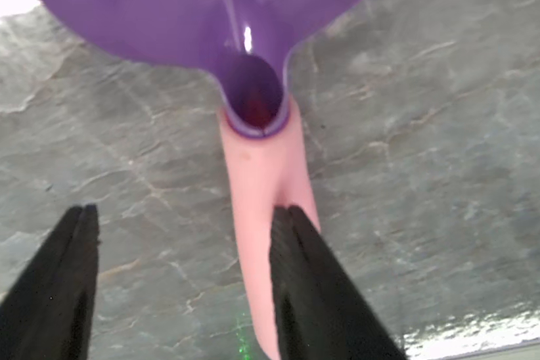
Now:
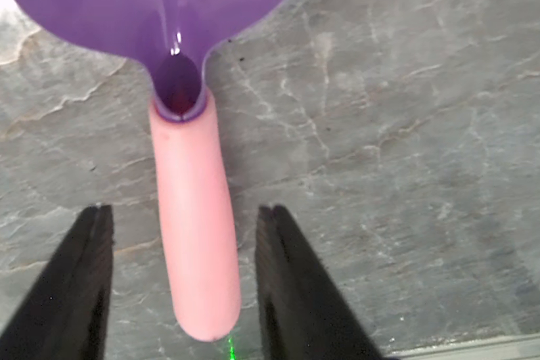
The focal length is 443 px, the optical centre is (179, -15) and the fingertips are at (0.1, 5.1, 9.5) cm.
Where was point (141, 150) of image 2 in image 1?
[102, 164]
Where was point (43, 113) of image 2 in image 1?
out of view
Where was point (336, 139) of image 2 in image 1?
[334, 137]
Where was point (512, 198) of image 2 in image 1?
out of view
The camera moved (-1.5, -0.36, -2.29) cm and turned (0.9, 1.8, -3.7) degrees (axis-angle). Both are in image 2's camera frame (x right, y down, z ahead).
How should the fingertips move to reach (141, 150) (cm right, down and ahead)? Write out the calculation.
Same point in image 1: (102, 164)
Lens distortion: small
Corrected for the turn = (102, 164) rotated by (-0.9, -1.8, 3.7) degrees = (75, 167)
Parallax in x = 75 − 141 = -66 px
Pixels from centre = 75 − 179 = -104 px
Depth = (focal length × move right − pixels from centre × move ahead) ÷ parallax = (443 × (-1.5) − (-104) × (-2.29)) ÷ (-66) = (-664.5 − 238.16) ÷ (-66) = -902.66 ÷ (-66) = 13.7 cm
Right of the camera ≈ -1.2 cm
Down from the camera ≈ 4.8 cm
Offset = (right, down, depth) − fingertips = (-1.2, 4.8, 13.7) − (0.1, 5.1, 9.5) = (-1.3, -0.3, 4.2) cm
Would closing now pinch that exact spot? no
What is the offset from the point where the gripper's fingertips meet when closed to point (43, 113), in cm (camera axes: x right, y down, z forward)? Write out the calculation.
Same point in image 1: out of view, so can't triangulate
Estimated depth ≈ 12.7 cm
Right of the camera ≈ -3.9 cm
Down from the camera ≈ 3.4 cm
Offset = (right, down, depth) − fingertips = (-3.9, 3.4, 12.7) − (0.1, 5.1, 9.5) = (-4.0, -1.7, 3.2) cm
Would closing now pinch that exact spot? no
